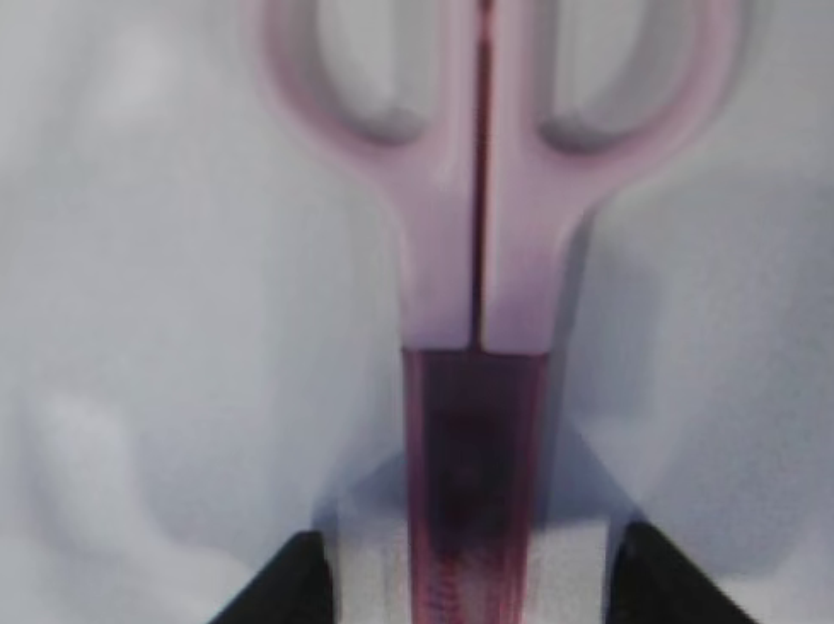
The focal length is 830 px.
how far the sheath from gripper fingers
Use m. ~0.012 meters
